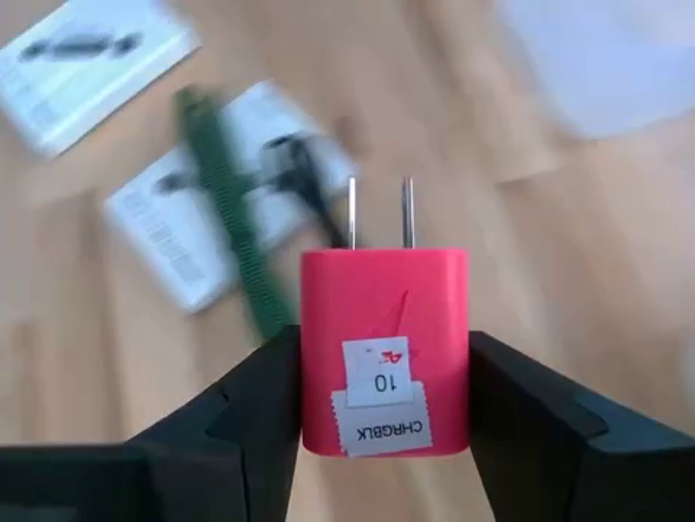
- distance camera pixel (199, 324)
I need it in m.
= 0.250
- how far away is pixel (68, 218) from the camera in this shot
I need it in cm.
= 27.7
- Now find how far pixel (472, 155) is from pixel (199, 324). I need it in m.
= 0.179
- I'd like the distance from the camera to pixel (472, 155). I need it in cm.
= 26.8
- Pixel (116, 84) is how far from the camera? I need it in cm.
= 28.6
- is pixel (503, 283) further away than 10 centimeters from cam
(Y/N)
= Y.
